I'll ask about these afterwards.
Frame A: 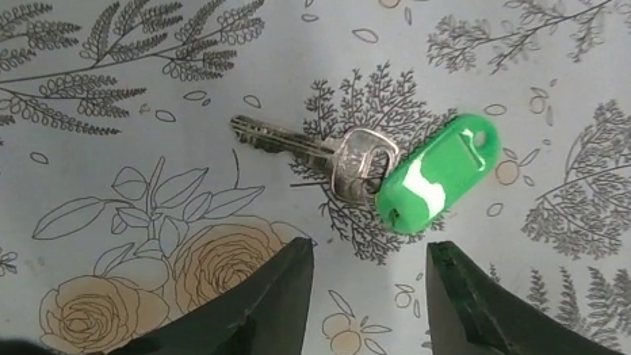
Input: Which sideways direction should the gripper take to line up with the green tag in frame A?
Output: right
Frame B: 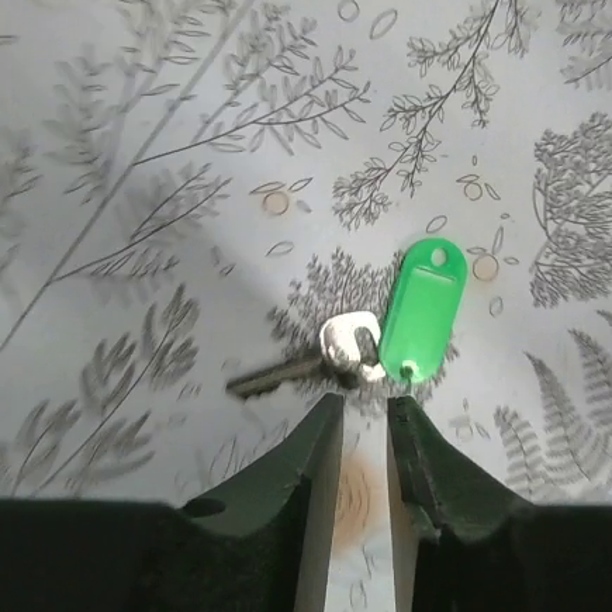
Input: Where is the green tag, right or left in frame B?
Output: right
